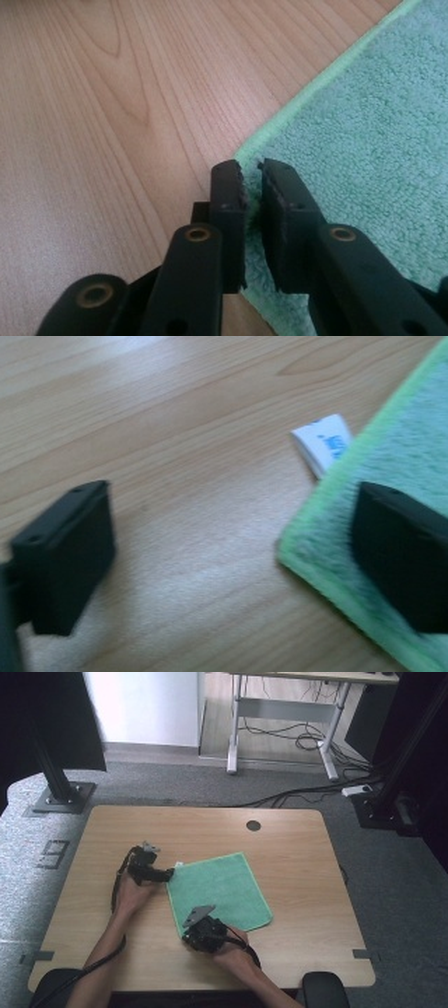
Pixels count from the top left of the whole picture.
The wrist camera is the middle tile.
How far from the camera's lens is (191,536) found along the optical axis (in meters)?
0.103

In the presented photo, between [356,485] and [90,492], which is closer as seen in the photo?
[90,492]

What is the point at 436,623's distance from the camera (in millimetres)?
66

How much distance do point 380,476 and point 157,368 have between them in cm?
10.3

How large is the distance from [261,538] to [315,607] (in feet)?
0.089

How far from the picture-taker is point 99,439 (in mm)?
118

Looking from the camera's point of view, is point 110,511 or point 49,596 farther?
point 110,511

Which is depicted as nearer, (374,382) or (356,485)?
(356,485)

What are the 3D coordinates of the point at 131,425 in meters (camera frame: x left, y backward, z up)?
(0.038, -0.121, 0.032)

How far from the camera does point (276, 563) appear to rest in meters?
0.100

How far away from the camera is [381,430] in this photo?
0.124 meters

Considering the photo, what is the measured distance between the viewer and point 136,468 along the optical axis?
113 millimetres

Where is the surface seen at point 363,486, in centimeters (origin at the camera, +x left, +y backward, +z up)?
(-3.8, -8.5, 0.5)

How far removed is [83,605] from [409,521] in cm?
7.8

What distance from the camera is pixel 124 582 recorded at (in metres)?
0.095

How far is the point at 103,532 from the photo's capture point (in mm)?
79

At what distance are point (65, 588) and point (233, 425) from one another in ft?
0.286
